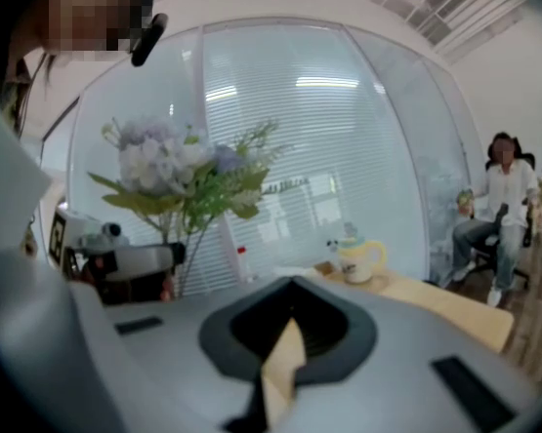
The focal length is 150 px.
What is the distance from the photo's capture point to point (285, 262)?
0.621 metres

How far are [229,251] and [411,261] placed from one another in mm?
1026

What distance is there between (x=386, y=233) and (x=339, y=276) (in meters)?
0.442

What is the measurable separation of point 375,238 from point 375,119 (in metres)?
0.668

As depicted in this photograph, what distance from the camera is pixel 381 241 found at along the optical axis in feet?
2.084

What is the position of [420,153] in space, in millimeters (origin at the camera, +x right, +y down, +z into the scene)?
(891, -373, 575)

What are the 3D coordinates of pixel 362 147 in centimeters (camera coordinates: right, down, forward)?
(45.7, -34.7, 60.8)

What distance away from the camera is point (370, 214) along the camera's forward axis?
62.7 centimetres

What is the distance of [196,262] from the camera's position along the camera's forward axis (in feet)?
1.930

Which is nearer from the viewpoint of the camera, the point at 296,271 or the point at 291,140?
the point at 296,271

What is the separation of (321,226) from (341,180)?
0.232 m

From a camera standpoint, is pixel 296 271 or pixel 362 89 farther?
pixel 362 89

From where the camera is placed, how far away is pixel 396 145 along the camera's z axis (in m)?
0.612

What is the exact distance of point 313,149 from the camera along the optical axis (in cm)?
60.3

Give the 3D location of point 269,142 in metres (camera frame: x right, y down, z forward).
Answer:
(-0.014, -0.319, 0.595)

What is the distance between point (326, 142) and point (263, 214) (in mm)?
439

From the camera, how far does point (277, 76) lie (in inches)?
22.68

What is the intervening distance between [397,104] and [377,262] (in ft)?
3.229

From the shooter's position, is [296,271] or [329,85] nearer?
[296,271]

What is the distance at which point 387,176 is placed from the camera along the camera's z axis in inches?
24.41

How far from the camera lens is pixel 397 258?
25.40 inches
